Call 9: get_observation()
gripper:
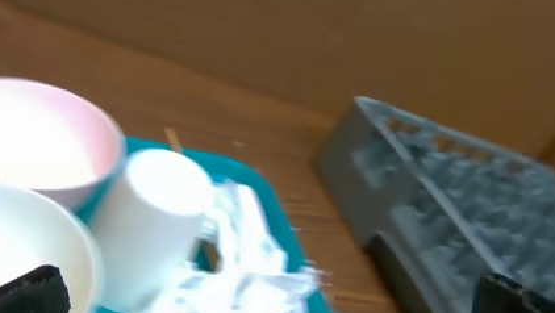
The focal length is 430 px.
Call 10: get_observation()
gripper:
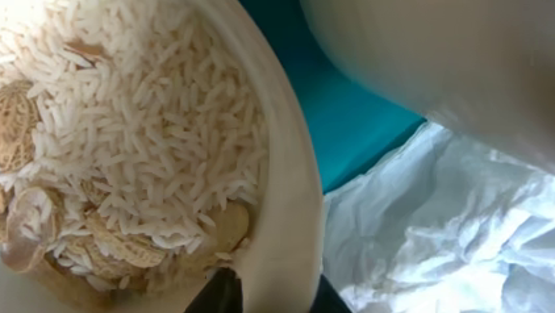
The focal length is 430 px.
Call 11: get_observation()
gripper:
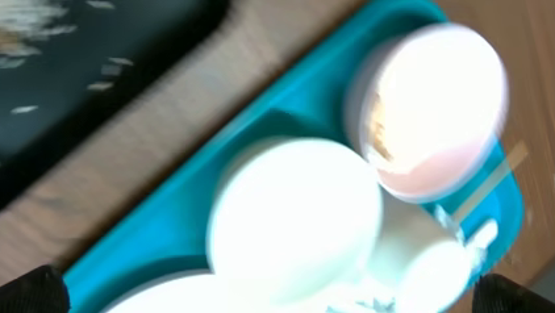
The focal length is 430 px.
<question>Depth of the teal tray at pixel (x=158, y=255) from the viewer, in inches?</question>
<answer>The estimated depth of the teal tray at pixel (x=158, y=255) from the camera is 11.6 inches.</answer>
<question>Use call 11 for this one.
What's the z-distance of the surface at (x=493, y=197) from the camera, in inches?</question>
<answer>The distance between the camera and the surface at (x=493, y=197) comes out to 16.3 inches.</answer>
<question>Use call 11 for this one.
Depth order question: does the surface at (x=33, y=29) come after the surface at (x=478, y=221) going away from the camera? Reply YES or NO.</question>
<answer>NO</answer>
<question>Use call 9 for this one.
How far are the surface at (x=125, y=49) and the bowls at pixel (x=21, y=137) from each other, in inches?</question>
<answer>The distance from the surface at (x=125, y=49) to the bowls at pixel (x=21, y=137) is 10.9 inches.</answer>
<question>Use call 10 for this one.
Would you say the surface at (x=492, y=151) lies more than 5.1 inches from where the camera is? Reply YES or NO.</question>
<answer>NO</answer>
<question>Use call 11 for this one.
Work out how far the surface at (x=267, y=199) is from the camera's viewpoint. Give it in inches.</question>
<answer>The surface at (x=267, y=199) is at a depth of 10.2 inches.</answer>
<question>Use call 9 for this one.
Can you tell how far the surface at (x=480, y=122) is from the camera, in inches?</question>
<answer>Seen from the camera, the surface at (x=480, y=122) lies at a depth of 33.8 inches.</answer>
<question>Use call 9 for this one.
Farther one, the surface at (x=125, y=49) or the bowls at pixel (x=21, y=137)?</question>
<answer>Of the surface at (x=125, y=49) and the bowls at pixel (x=21, y=137), the more remote from the camera is the surface at (x=125, y=49).</answer>
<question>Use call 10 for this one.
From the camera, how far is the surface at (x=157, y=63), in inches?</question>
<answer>Relative to the camera, the surface at (x=157, y=63) sits at a depth of 4.0 inches.</answer>
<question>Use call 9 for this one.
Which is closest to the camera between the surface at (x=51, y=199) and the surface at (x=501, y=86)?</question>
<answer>Of the surface at (x=51, y=199) and the surface at (x=501, y=86), the camera is closer to the surface at (x=51, y=199).</answer>
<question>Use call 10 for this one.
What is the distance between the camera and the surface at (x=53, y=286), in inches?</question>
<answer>The surface at (x=53, y=286) is at a depth of 4.7 inches.</answer>
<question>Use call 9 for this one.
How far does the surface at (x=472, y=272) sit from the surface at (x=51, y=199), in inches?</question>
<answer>The real-world distance between the surface at (x=51, y=199) and the surface at (x=472, y=272) is approximately 12.9 inches.</answer>
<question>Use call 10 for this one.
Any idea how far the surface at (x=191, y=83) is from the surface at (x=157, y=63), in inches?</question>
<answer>A string stretched from the surface at (x=191, y=83) to the surface at (x=157, y=63) would measure 0.4 inches.</answer>
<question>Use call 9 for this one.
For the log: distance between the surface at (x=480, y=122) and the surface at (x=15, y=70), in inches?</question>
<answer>In the real scene, the surface at (x=480, y=122) and the surface at (x=15, y=70) are separated by 31.6 inches, point to point.</answer>
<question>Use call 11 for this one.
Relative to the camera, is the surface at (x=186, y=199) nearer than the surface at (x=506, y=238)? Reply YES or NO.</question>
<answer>YES</answer>
